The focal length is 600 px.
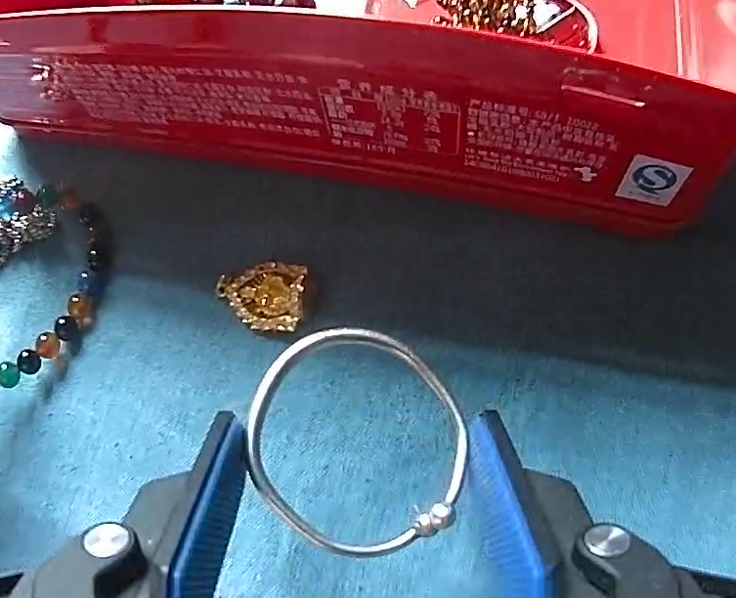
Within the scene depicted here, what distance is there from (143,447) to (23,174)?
0.12m

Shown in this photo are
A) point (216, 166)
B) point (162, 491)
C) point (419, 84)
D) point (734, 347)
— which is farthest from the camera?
point (216, 166)

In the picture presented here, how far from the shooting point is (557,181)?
14.5 cm

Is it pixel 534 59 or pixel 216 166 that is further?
pixel 216 166

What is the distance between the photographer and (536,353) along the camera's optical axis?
152 millimetres

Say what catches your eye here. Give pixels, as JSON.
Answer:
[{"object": "thin silver bangle", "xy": [357, 439]}]

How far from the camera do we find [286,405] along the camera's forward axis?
0.15 metres

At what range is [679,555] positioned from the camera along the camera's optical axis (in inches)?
5.09

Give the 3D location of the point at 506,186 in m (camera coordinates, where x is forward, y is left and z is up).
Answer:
(0.154, -0.037, 0.030)

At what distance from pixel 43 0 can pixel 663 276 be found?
0.800 feet

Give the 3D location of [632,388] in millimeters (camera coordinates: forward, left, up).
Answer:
(146, -69, -24)

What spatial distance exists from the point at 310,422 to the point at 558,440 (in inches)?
2.52

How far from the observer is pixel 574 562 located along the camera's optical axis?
76mm

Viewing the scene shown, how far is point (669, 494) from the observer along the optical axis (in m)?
0.14

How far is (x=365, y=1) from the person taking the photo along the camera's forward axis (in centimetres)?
19.9

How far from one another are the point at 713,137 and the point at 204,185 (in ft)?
0.47

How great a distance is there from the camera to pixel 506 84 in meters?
0.12

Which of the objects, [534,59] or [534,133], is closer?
[534,59]
